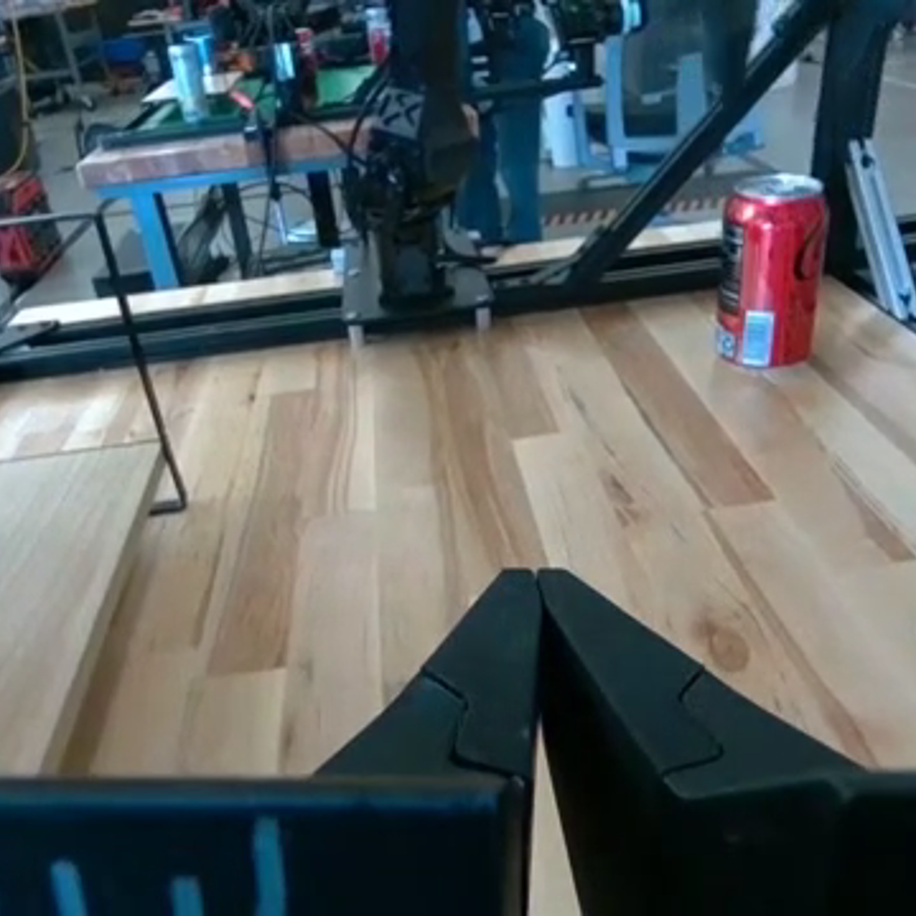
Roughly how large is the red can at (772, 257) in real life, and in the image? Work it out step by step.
Real size ≈ 12.6 cm
Edge pixels: (765, 368), (778, 175)
Apparent size = √((778 − 765)² + (368 − 175)²) = 193 px
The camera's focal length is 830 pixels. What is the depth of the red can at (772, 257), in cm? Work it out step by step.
Depth = focal length × real size / apparent size = 830 × 12.6 / 193 = 54.2 cm
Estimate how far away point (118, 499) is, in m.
0.43
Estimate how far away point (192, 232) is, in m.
2.01
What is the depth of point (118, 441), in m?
0.58
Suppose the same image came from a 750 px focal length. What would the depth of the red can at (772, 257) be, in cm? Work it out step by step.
Depth = focal length × real size / apparent size = 750 × 12.6 / 193 = 49.0 cm
